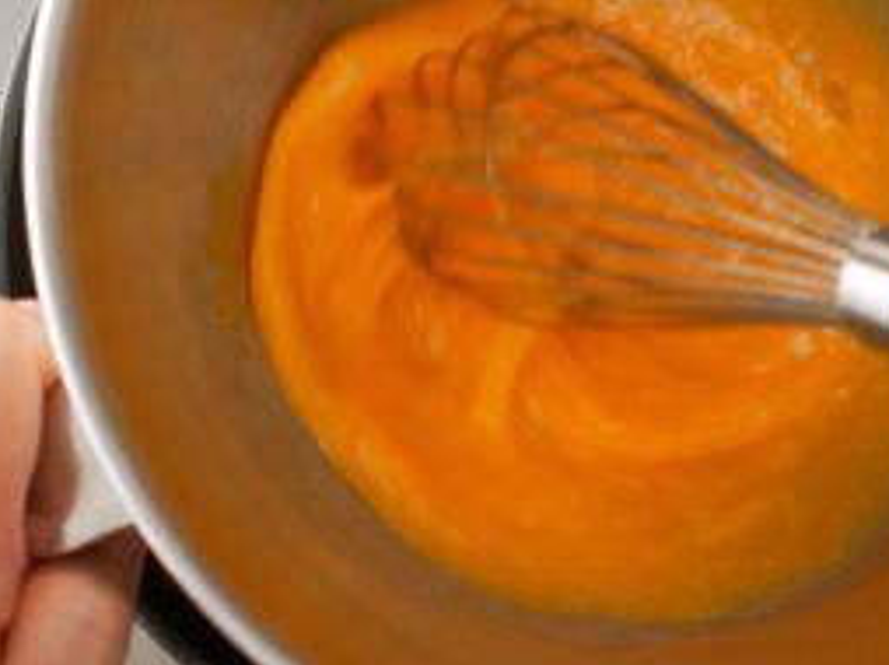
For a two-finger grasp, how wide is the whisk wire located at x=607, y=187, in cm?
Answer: 6.6
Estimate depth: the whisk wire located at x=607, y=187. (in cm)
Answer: 53.3
